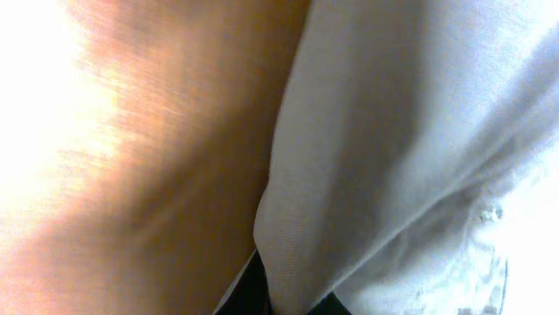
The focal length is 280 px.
Say the depth of the surface at 254,273. Measure in inches. -> I'd estimate 2.9 in.
Camera-to-surface at 324,294 range in inches? -> Around 2.5 in.
Tell me the distance from the viewpoint to the surface at 252,269. Measure in inches. -> Estimated at 2.9 in.
Let me know the depth of the surface at 261,242. Measure in inches. -> Depth: 3.4 in.
Compute the norm of the vector from the surface at 324,294 to the surface at 252,269. Measure in inches. -> It comes to 0.8 in.
